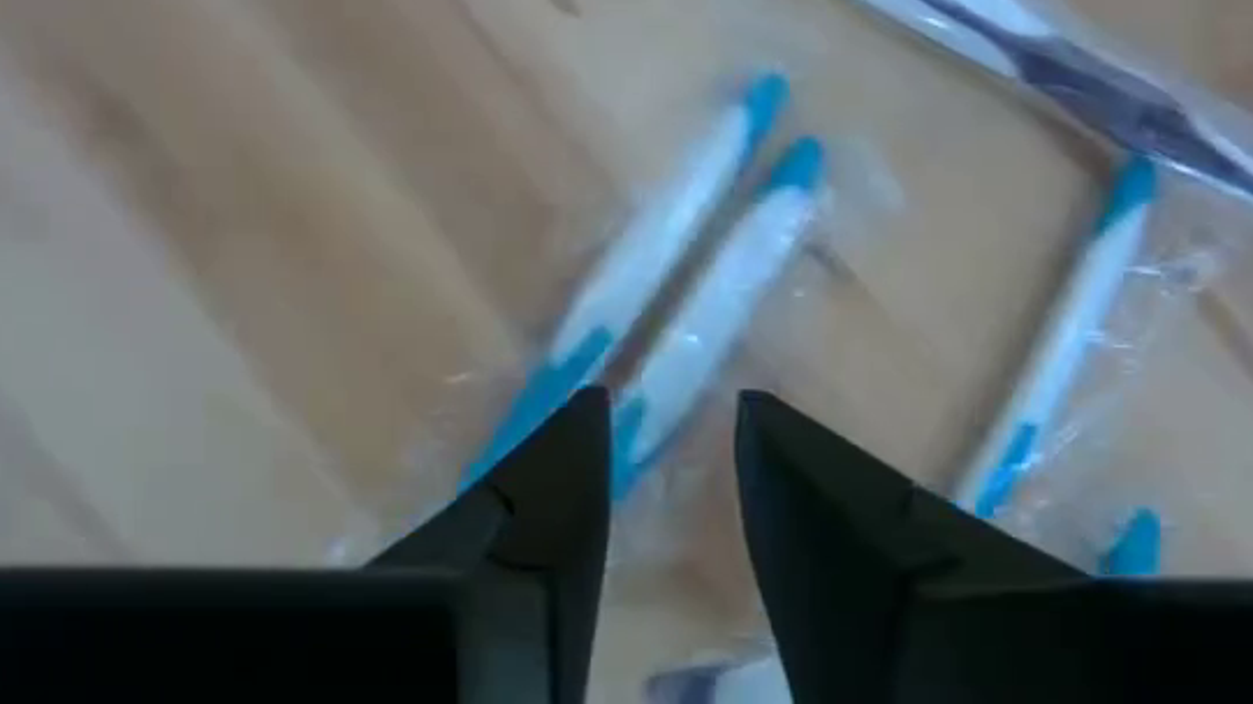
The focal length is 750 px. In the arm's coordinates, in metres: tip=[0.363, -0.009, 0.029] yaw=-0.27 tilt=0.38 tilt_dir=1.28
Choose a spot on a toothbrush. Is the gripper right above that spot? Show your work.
Toothbrush: at (621, 286)
Going straight down, the gripper lands at: (655, 388)
Error right in the picture ~ -0.007 m
Error up in the picture ~ 0.020 m
Picture right, in the arm's axes = (cos(yaw), sin(yaw)) = (cos(-0.27), sin(-0.27)) = (0.964, -0.267)
Picture up, in the arm's axes = (-sin(yaw), cos(yaw)) = (0.267, 0.964)
Move = error right * picture right + error up * picture up = -0.007 * (0.964, -0.267) + 0.020 * (0.267, 0.964) = (-0.001, 0.021) m
New position = tip + move = (0.363, -0.009) + (-0.001, 0.021) = (0.362, 0.012) m
Distance to move = sqrt((-0.001)**2 + 0.021**2) = 0.021 m
Lined up (within 0.02 m)? 0.021 >= 0.02, so no
